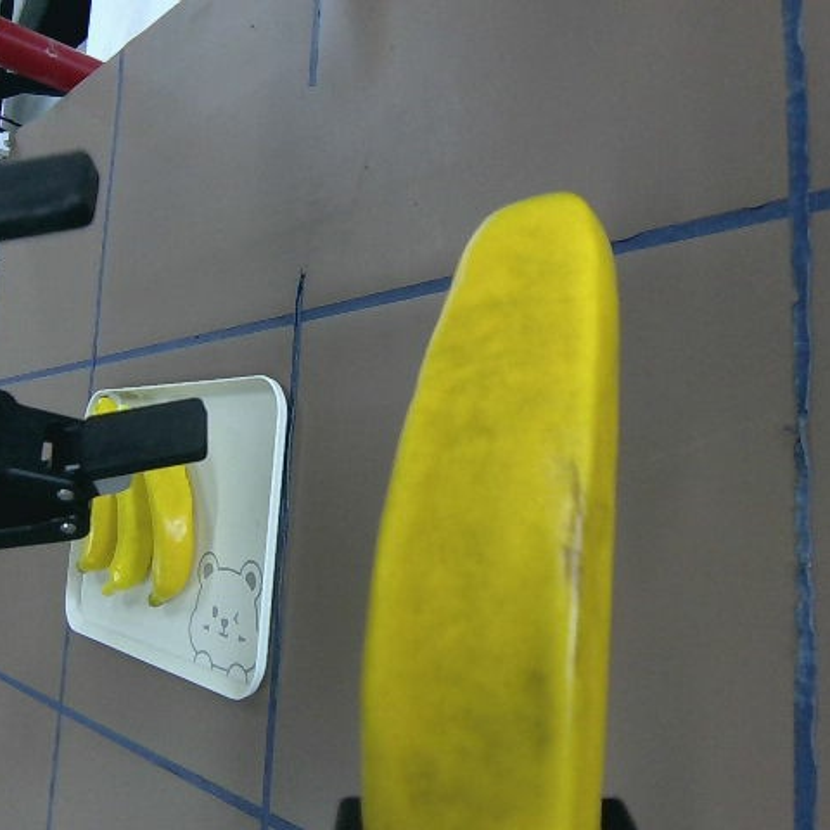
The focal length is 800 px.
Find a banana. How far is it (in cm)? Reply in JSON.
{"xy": [488, 612], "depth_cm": 11.8}
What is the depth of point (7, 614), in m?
1.053
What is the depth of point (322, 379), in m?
0.639
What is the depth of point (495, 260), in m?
0.151
